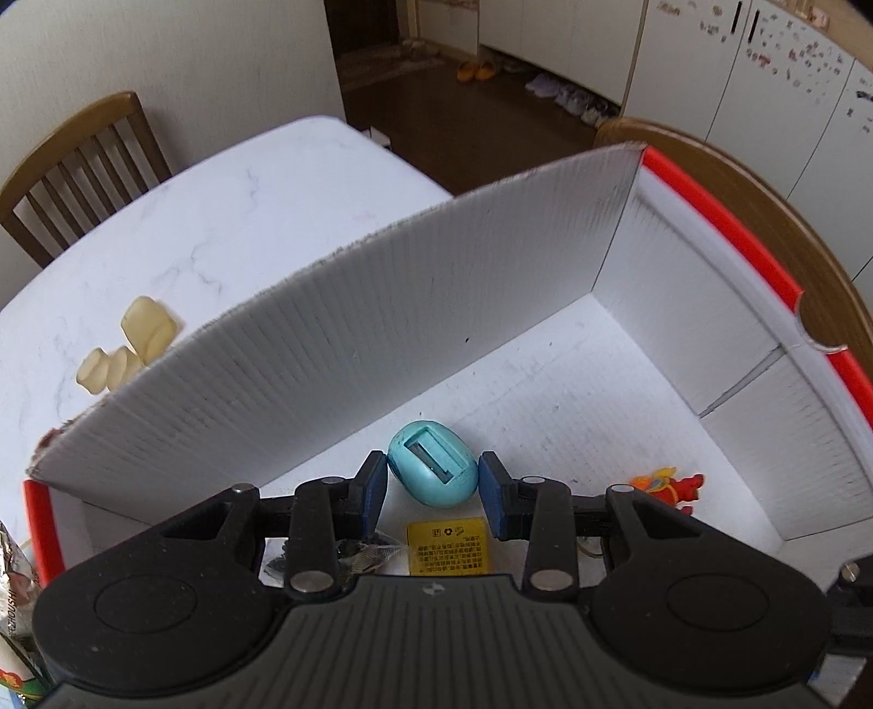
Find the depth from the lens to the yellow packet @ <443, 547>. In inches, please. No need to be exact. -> 6 in
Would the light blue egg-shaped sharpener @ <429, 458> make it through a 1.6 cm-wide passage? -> no
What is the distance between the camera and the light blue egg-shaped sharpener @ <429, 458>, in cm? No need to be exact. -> 15 cm
